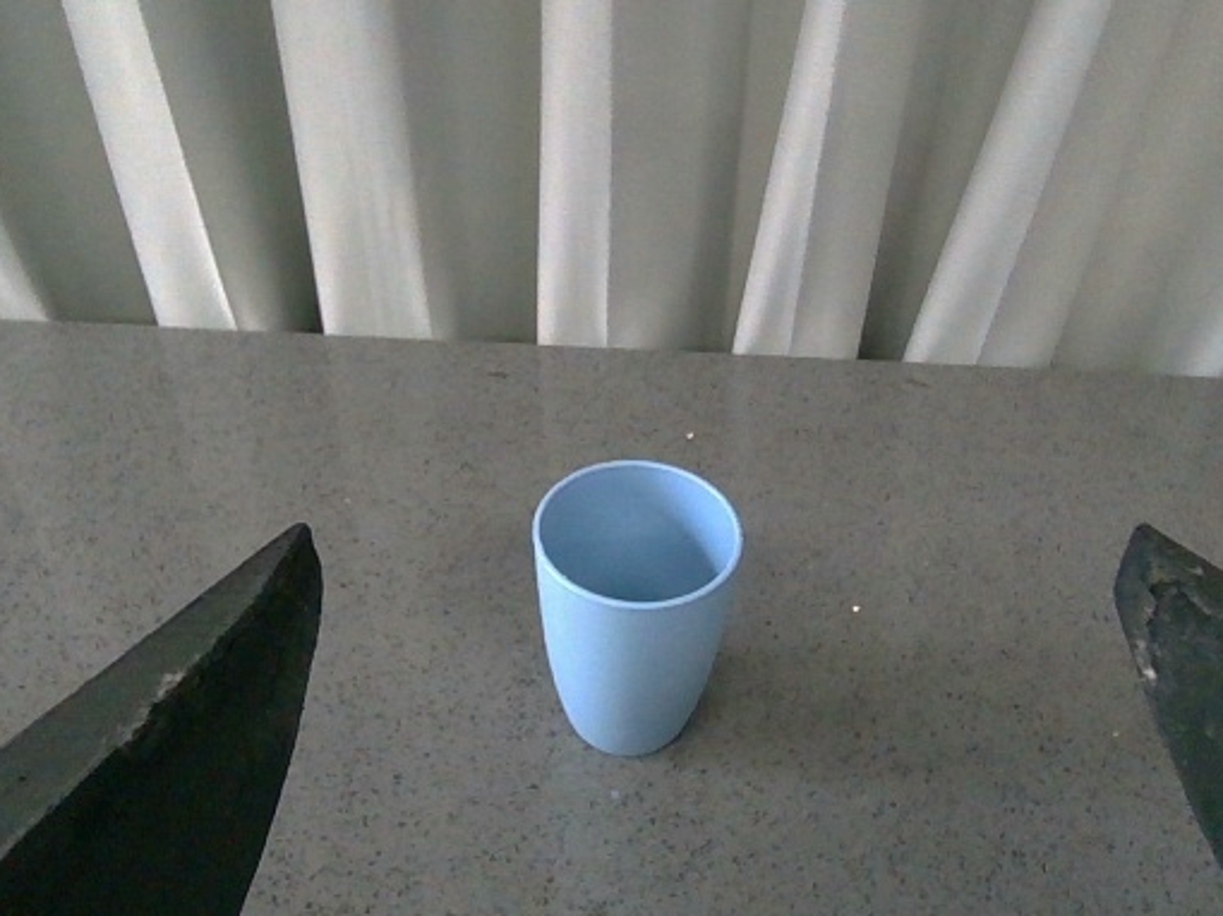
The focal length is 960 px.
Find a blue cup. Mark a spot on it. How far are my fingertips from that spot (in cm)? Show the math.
Where the fingertips would meet: at (703, 561), depth ~ 10.2 cm
Blue cup: at (634, 610), depth ~ 32.8 cm
Ahead = object depth - fingertip depth = 32.8 - 10.2 = 22.6 cm
Right of the fingertips ~ -0.4 cm
Down from the fingertips ~ 6.4 cm
Total distance = sqrt(ahead**2 + right**2 + down**2) = sqrt(22.6**2 + (-0.4)**2 + 6.4**2) = 23.5 cm
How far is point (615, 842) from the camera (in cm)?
36.5
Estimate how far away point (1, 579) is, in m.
0.471
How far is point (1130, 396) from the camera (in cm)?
63.3
